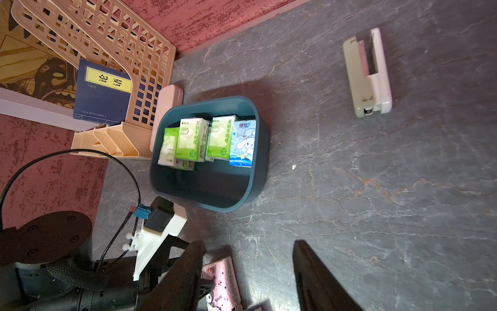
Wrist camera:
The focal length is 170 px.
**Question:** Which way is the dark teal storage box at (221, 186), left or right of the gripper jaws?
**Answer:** Left, judging by the image.

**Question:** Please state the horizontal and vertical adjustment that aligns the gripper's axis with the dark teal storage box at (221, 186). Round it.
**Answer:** You'd move 5 cm to the left and 11 cm down.

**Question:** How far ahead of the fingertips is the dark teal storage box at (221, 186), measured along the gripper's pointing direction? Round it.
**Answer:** Approximately 21 cm.

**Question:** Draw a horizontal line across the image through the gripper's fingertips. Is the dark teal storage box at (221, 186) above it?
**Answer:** Yes.

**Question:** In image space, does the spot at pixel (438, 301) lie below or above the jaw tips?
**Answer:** In the image, the spot at pixel (438, 301) is below the jaw tips.

